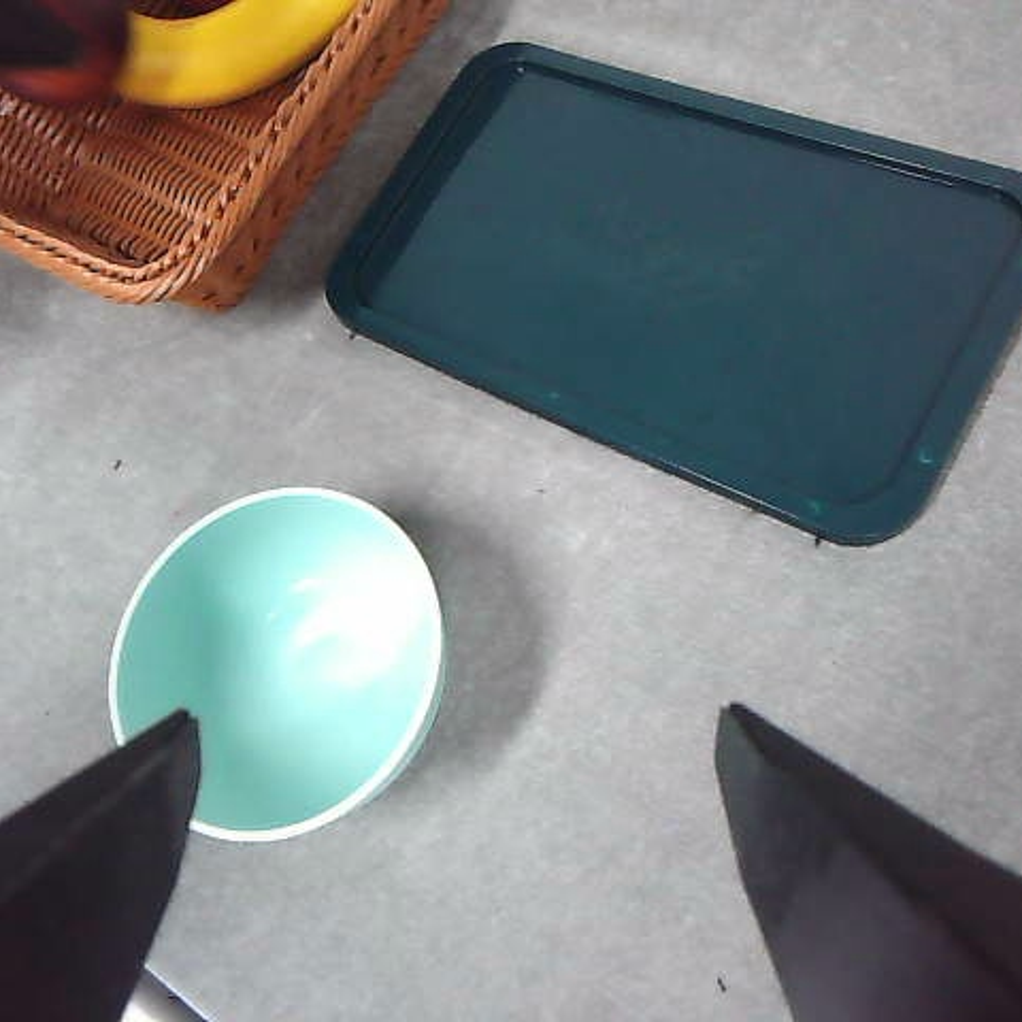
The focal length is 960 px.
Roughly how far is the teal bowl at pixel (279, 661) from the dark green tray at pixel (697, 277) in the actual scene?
22.7 centimetres
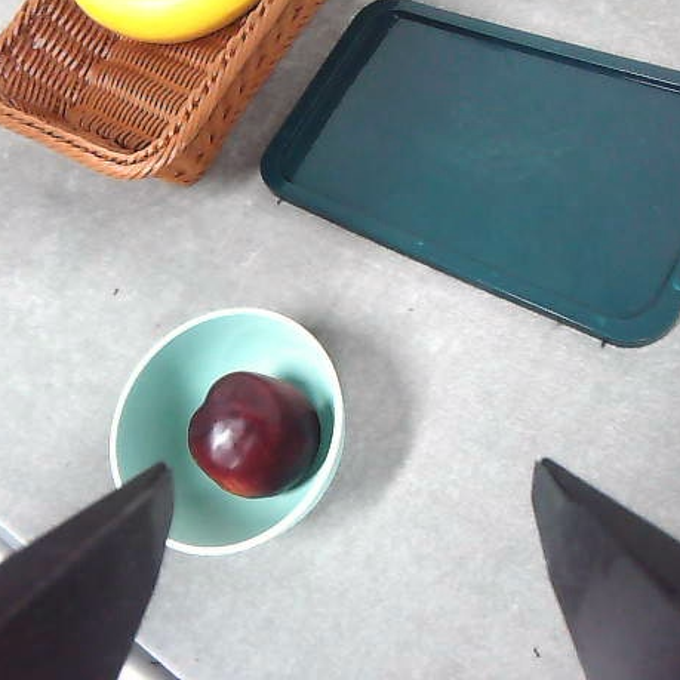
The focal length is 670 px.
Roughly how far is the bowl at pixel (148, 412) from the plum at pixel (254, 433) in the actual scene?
6.7 centimetres
